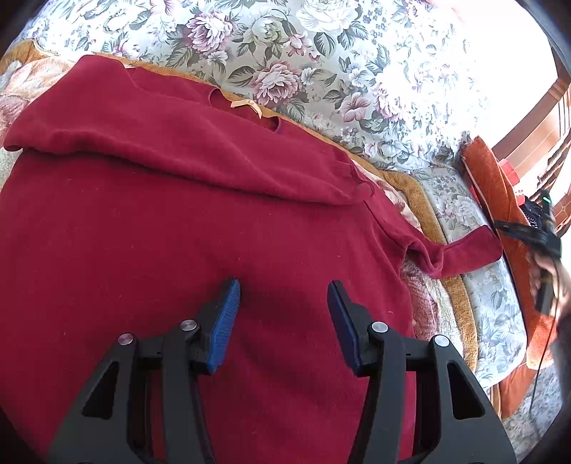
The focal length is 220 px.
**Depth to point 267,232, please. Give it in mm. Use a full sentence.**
From the viewpoint of this photo, point 267,232 is 153 mm away.

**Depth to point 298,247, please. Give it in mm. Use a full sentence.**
From the viewpoint of this photo, point 298,247 is 160 mm away.

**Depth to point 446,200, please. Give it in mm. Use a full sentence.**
From the viewpoint of this photo, point 446,200 is 412 mm away.

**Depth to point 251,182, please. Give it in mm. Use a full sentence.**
From the viewpoint of this photo, point 251,182 is 162 mm away.

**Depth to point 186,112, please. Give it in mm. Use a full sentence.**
From the viewpoint of this photo, point 186,112 is 164 mm away.

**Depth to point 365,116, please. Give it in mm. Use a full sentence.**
From the viewpoint of this photo, point 365,116 is 375 mm away.

